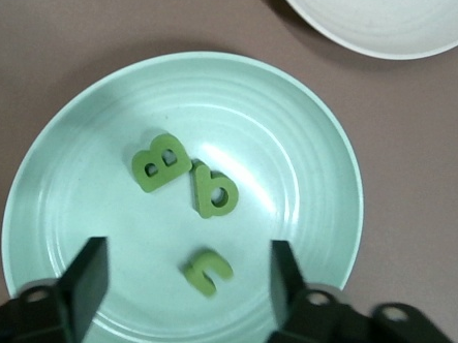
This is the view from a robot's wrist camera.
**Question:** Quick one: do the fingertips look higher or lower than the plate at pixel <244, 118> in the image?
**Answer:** Lower

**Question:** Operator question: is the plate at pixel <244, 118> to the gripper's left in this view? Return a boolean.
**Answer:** False

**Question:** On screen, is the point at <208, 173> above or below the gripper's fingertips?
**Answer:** Above

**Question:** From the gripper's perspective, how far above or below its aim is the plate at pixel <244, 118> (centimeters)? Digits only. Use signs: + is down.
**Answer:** -5.6

